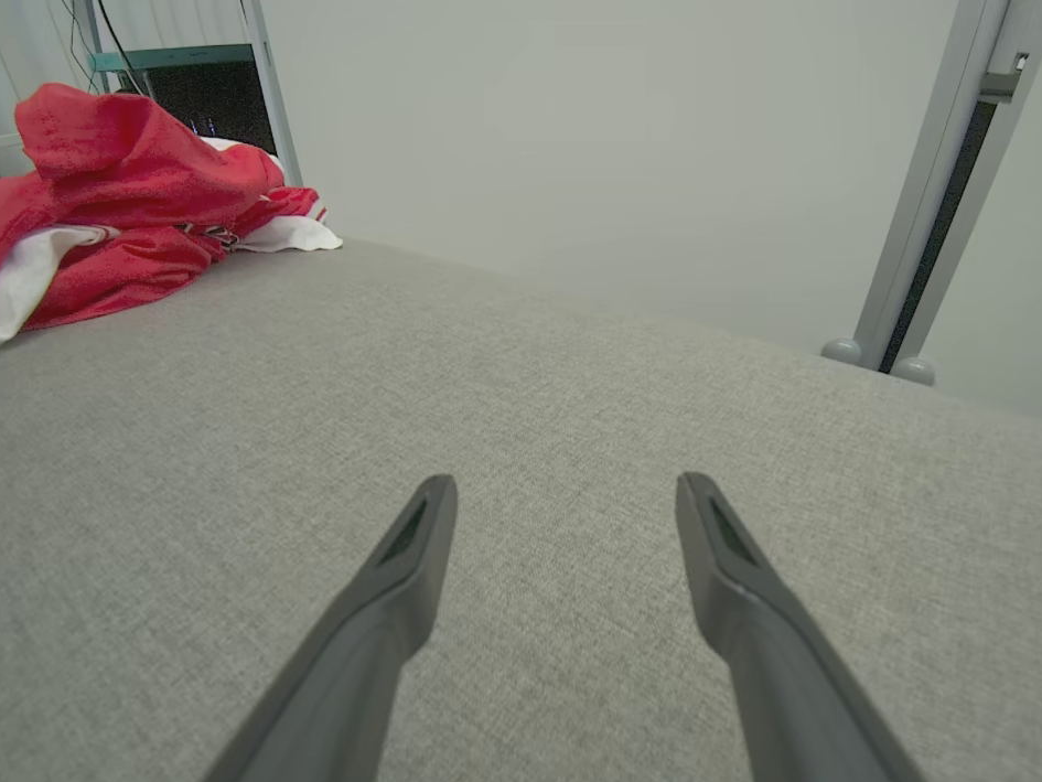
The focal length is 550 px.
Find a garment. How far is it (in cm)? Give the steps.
Position in the image: (130, 178)
Opposite edges: (38, 90), (92, 317)
Size in the image = √((92 - 38)² + (317 - 90)²) = 233 px
Physical size ≈ 12.5 cm
Distance from the camera = focal length × physical size / size in the image = 550 × 12.5 / 233 = 29.5 cm
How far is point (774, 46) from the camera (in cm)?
48.7
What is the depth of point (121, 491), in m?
0.18
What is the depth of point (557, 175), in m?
0.68
